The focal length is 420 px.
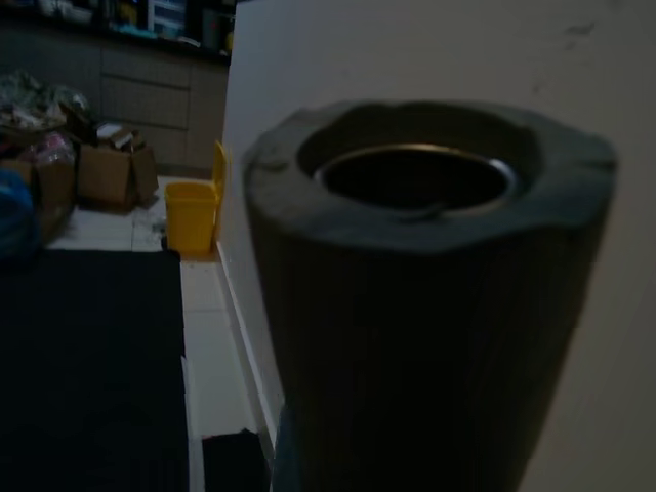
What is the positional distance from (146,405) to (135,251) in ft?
2.55

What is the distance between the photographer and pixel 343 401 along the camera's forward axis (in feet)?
0.24

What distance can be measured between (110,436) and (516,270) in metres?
1.09

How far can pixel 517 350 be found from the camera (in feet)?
0.25

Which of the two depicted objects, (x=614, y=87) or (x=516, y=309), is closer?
(x=516, y=309)

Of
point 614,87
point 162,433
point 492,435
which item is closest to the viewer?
point 492,435

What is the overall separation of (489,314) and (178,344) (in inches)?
50.36

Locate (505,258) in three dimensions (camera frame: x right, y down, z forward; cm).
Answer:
(2.7, 0.3, 6.3)

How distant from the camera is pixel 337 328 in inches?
2.58

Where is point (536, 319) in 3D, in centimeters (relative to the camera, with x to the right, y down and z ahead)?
(3.9, 1.4, 7.8)

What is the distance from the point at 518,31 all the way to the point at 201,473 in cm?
96.7

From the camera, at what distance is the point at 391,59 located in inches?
20.07

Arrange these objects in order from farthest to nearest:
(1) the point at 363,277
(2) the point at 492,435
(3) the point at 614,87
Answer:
1. (3) the point at 614,87
2. (2) the point at 492,435
3. (1) the point at 363,277

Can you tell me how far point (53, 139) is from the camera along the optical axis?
152.9 cm

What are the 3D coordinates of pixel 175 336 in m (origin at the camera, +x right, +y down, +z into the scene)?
(-0.461, 0.284, 1.250)

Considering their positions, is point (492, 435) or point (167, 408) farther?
point (167, 408)

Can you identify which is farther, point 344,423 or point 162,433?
point 162,433

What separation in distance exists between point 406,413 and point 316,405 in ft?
0.05

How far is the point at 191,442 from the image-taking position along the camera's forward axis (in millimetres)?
950

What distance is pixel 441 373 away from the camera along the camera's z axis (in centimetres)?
6.8

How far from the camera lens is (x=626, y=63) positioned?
0.26 meters

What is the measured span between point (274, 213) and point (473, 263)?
0.03 meters

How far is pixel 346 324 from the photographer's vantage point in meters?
0.06
